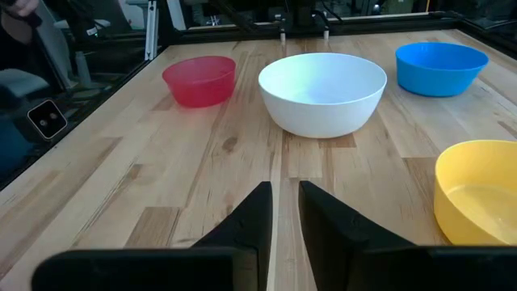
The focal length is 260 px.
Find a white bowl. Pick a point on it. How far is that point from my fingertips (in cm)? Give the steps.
Where the fingertips would meet: pixel (285, 191), depth ≈ 10.9 cm
White bowl: pixel (324, 92), depth ≈ 40.3 cm
Ahead = object depth − fingertip depth = 40.3 − 10.9 = 29.4 cm
Right of the fingertips ≈ 8.8 cm
Down from the fingertips ≈ -10.1 cm
Distance = √(ahead² + right² + down²) = √(29.4² + 8.8² + (-10.1)²) = 32.3 cm
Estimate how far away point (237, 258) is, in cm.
3.5
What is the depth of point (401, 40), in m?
0.609
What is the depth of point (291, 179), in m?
0.280
